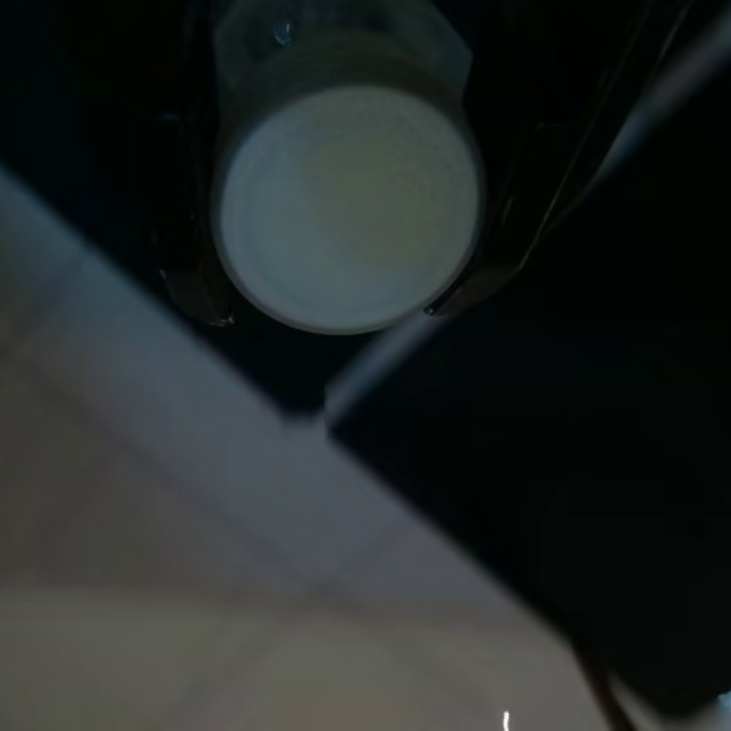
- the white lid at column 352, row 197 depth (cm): 7
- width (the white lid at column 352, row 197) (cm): 3
